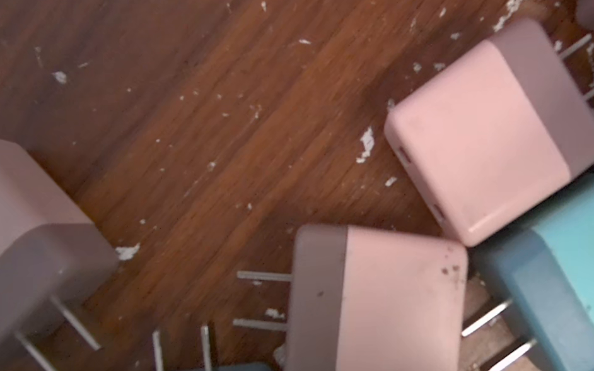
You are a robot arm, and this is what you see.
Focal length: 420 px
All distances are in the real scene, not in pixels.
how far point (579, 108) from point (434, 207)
about 4.5 cm
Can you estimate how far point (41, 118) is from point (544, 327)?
about 15.3 cm
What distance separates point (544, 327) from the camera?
about 9.7 cm
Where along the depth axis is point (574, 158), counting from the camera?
about 9.8 cm
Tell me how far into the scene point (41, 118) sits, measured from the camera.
about 14.4 cm
